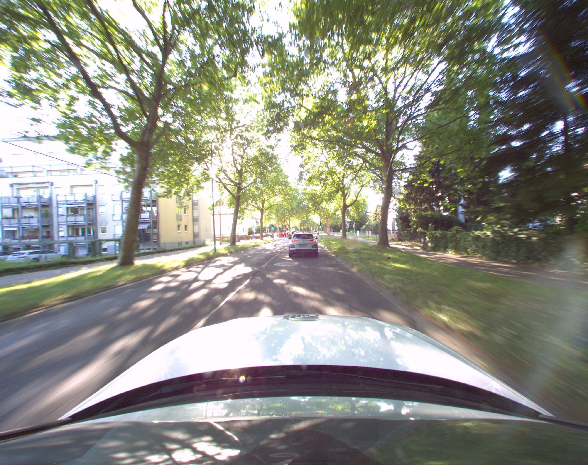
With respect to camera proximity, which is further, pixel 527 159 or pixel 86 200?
pixel 86 200

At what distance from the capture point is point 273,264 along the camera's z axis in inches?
417

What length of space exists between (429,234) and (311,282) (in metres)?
15.6

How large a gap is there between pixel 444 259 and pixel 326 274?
922 centimetres

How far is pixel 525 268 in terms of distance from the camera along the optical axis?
9869 millimetres

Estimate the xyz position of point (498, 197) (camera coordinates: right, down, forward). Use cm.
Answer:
(1056, -173, 1161)

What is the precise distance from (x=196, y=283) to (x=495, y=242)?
50.5 feet

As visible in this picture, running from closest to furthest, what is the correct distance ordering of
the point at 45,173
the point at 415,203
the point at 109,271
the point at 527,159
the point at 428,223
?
the point at 109,271 < the point at 527,159 < the point at 428,223 < the point at 415,203 < the point at 45,173

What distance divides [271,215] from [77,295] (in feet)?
185

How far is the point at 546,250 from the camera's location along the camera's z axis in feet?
32.9

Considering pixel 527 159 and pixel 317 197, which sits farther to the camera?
pixel 317 197

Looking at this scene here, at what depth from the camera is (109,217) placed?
98.1 ft

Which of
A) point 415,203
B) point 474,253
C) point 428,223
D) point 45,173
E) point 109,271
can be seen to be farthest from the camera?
point 45,173

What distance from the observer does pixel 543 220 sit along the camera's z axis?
16.8m

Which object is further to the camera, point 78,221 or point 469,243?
point 78,221

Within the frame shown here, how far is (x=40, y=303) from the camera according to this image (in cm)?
475

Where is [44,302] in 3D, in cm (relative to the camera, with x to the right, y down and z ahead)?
(-556, 155, 482)

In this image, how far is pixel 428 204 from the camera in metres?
21.8

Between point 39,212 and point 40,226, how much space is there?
3615 millimetres

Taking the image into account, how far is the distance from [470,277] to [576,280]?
17.8 feet

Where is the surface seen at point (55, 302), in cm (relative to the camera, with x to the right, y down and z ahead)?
(-548, 159, 497)

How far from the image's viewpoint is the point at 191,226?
3784 cm

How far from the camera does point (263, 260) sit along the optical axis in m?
12.4
